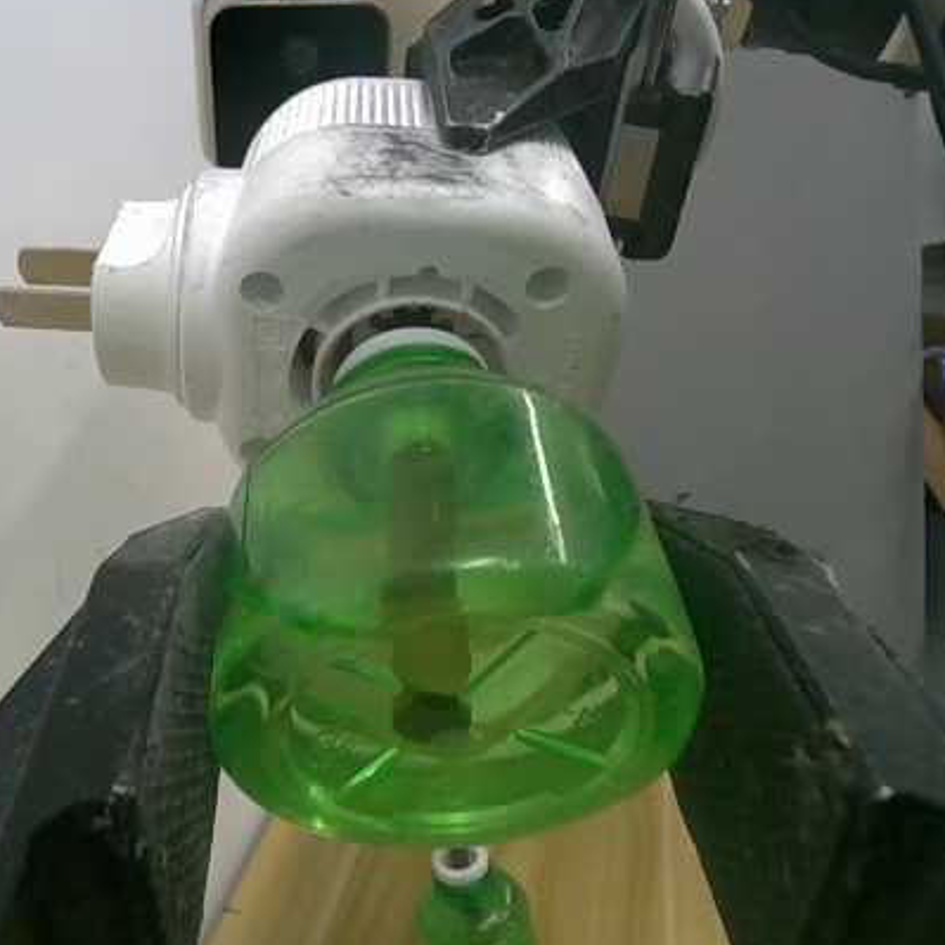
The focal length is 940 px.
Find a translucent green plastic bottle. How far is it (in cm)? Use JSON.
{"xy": [458, 664], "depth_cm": 7.9}
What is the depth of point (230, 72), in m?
0.18
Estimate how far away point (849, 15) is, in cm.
25.7
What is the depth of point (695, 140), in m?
0.18
